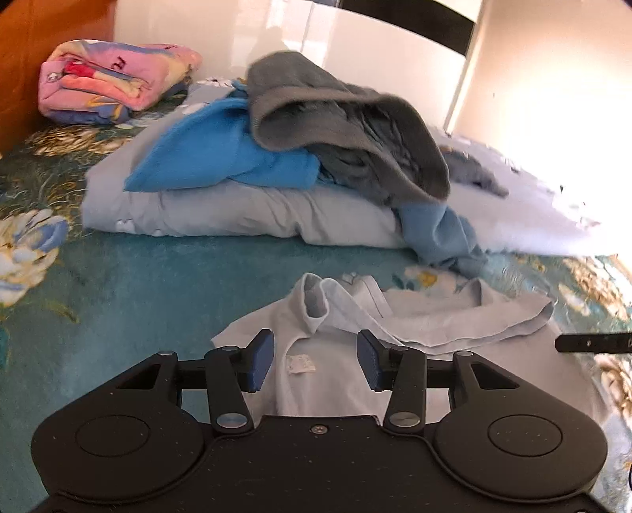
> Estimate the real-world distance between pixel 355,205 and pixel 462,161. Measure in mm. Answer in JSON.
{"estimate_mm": 359}
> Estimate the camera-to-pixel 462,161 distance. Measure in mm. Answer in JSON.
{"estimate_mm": 530}
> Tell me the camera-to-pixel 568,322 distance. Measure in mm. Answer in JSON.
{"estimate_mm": 324}
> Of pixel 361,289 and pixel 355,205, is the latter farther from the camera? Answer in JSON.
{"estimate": true}
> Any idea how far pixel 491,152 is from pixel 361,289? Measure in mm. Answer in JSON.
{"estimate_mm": 1348}
